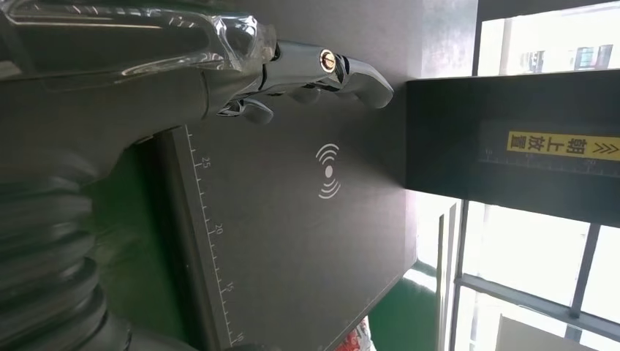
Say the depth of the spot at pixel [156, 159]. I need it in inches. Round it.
About 6 inches.

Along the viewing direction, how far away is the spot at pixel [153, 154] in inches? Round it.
About 6 inches.

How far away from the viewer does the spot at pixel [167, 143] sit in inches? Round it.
About 6 inches.

